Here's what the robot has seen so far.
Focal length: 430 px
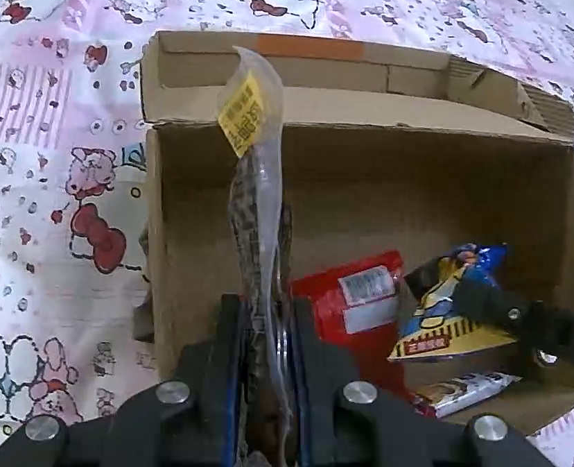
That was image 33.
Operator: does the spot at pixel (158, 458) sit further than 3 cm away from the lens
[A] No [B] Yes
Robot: [B] Yes
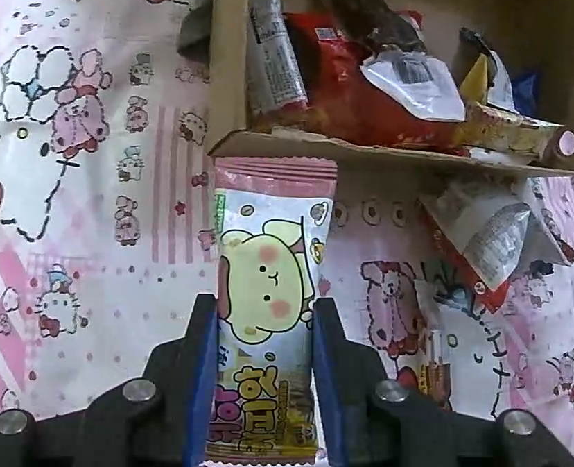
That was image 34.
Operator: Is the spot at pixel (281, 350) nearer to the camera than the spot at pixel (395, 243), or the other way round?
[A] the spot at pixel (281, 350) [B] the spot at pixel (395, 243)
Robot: [A] the spot at pixel (281, 350)
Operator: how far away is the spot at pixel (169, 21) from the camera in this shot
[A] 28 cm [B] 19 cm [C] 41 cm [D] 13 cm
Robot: [A] 28 cm
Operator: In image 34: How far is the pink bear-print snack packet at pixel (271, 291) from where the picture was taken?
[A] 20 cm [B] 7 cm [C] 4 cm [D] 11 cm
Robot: [D] 11 cm
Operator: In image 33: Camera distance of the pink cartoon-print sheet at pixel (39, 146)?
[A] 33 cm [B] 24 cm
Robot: [A] 33 cm
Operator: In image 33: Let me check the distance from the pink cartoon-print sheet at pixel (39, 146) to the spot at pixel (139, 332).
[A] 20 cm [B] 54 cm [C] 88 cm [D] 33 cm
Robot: [A] 20 cm
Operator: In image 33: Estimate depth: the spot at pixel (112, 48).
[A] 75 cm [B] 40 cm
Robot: [B] 40 cm
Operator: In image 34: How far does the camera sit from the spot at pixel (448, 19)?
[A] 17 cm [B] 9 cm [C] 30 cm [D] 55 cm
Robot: [C] 30 cm
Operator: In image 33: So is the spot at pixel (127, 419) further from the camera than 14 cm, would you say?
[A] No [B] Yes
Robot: [A] No
